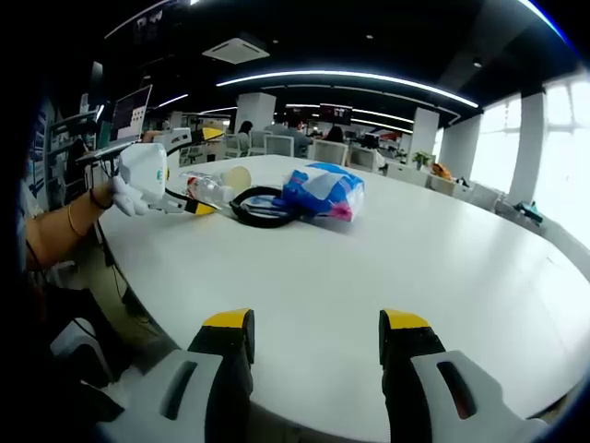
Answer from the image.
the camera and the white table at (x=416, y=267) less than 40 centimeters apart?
Yes

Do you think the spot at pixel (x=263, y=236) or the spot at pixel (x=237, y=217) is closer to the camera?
The spot at pixel (x=263, y=236) is the nearer one.

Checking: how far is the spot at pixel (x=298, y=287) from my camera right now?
Looks like 19.5 centimeters.

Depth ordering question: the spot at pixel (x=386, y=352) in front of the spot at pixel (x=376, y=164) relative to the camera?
Yes

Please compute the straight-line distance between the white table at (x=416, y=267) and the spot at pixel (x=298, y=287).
That's roughly 17.9 centimeters.

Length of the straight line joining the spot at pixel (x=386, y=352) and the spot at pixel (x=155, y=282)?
About 21.7 centimeters.

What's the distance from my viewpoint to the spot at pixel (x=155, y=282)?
It's 15.2 centimeters away.

